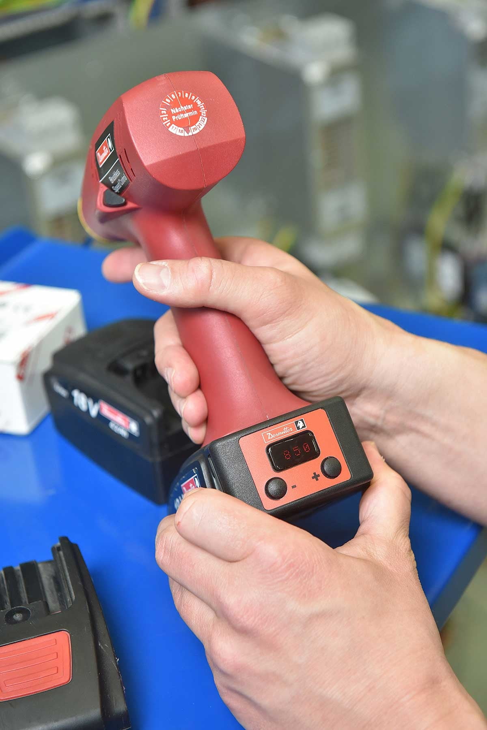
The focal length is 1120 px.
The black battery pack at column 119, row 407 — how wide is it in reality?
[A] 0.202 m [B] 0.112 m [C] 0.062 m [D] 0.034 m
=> C
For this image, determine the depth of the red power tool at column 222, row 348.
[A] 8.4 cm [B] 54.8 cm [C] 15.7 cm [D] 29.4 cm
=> B
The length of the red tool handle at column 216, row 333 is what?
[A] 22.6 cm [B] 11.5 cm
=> B
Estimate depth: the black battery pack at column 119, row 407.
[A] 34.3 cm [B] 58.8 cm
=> B
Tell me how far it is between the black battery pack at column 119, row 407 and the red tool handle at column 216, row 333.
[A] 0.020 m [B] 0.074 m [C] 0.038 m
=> B
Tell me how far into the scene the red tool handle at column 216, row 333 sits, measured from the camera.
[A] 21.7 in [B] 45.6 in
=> A
